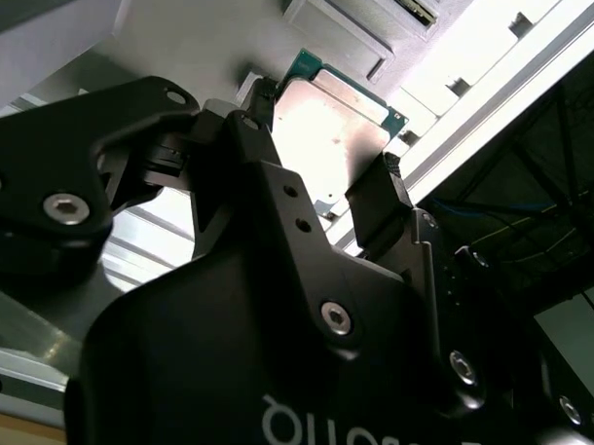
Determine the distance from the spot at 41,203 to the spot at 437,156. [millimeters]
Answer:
Best guess: 236 mm.
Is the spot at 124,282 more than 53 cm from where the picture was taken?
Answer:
No
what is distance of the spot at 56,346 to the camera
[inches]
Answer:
About 2.4 in.
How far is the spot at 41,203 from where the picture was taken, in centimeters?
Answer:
About 6.1 cm from the camera.
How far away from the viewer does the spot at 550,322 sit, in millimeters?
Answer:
That's 1130 mm.
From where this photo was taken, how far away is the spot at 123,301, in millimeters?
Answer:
It's about 62 mm away.
